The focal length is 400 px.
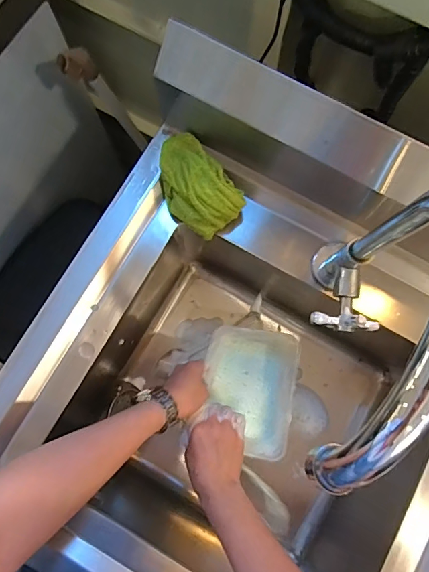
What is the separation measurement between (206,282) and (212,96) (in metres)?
0.315

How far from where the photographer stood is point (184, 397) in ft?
1.576

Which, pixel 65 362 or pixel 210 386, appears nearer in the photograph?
pixel 65 362

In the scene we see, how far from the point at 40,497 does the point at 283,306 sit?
0.427 meters

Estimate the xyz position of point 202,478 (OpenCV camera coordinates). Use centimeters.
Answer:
(-1.3, 22.1, 46.3)

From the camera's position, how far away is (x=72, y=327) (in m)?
0.434

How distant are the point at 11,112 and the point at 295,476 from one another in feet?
2.290

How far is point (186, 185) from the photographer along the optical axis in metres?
0.426

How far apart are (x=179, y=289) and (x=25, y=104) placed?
0.384 meters

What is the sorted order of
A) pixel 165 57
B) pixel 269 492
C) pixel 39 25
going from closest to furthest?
pixel 165 57, pixel 269 492, pixel 39 25

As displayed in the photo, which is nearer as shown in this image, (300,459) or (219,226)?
(219,226)

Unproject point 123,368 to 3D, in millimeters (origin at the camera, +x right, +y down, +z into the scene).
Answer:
(-135, 121, 597)

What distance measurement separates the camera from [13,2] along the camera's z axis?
520mm

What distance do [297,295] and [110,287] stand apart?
1.011 ft

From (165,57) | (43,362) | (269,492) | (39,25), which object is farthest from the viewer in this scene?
(39,25)

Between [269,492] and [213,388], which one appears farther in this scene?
[213,388]

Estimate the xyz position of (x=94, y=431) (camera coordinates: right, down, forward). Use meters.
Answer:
(-0.111, 0.136, 0.376)

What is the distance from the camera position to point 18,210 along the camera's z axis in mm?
782

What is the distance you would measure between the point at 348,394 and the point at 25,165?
67.4 centimetres

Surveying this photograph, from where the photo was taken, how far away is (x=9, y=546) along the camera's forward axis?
0.283 meters

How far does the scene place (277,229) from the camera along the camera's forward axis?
1.522 feet

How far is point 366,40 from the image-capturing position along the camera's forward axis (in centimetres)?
42.5

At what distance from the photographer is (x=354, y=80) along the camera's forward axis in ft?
1.864
